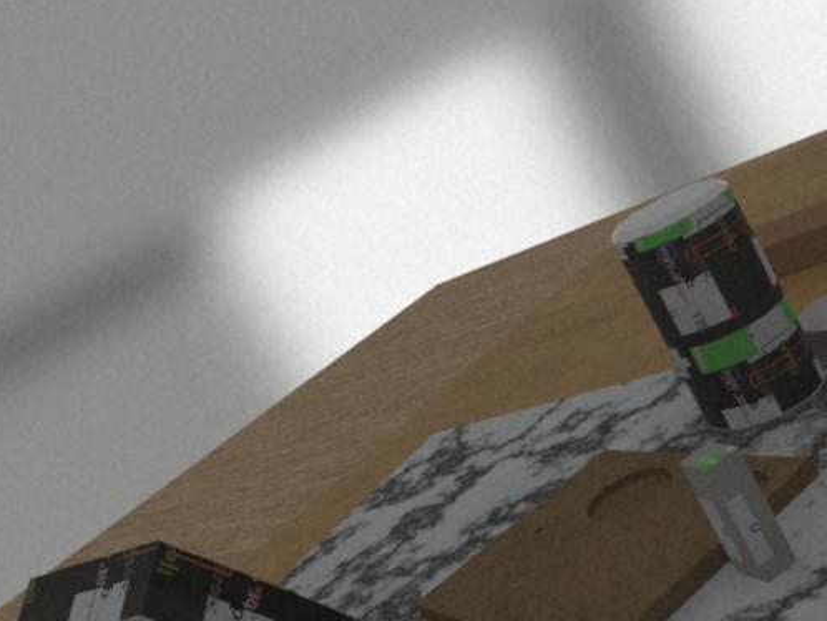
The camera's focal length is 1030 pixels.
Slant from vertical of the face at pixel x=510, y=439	90°
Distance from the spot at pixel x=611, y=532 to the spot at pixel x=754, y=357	12 centimetres
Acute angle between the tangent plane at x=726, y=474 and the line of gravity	0°
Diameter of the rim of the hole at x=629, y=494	5 centimetres
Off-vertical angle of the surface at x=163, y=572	0°
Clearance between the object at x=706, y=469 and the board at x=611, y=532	1 centimetre
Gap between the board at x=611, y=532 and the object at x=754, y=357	3 centimetres
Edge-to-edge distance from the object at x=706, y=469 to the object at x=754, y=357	12 centimetres
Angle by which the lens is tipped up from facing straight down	82°
